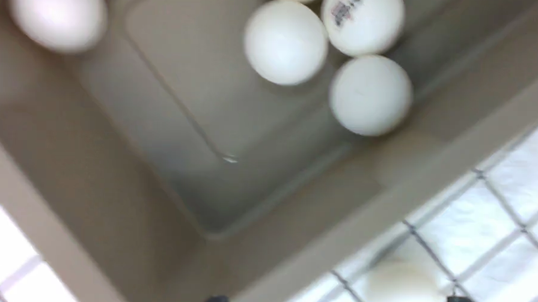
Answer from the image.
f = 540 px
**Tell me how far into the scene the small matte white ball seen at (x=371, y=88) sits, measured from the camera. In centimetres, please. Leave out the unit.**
26.5

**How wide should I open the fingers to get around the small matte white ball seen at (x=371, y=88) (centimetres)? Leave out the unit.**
4.0

